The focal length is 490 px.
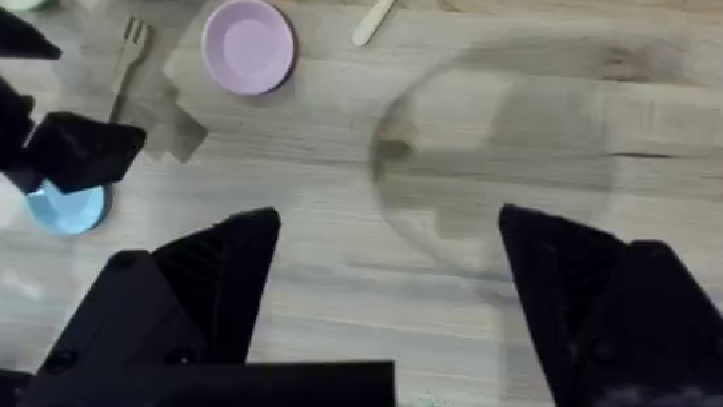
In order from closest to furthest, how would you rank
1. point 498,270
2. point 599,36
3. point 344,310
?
point 599,36 < point 498,270 < point 344,310

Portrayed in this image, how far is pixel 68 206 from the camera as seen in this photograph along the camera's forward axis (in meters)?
0.47

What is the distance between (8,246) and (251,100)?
0.29 metres

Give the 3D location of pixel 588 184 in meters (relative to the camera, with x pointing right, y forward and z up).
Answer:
(0.191, 0.400, 0.016)

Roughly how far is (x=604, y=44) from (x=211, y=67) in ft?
1.06

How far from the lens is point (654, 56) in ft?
1.22

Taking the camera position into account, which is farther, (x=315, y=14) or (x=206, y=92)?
(x=206, y=92)

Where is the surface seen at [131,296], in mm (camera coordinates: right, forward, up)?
(-60, 131, -24)

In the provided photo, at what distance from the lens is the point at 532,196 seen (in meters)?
0.41

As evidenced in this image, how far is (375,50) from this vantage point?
15.87 inches

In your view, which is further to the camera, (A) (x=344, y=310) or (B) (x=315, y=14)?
(A) (x=344, y=310)

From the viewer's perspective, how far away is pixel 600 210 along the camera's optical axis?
1.324 ft

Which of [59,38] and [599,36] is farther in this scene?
[59,38]

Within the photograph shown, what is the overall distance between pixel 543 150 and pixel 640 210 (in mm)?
96

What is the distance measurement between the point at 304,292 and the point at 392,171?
5.56 inches

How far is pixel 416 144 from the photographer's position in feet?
1.36

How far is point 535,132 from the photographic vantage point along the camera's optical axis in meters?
0.40

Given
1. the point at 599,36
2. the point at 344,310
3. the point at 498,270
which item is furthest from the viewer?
the point at 344,310

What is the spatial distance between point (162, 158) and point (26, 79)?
0.14 metres

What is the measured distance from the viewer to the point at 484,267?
42.9cm

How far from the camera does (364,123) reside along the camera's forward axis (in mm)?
418

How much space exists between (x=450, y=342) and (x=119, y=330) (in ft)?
1.21

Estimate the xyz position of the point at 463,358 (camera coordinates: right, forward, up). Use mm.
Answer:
(94, 450, -142)
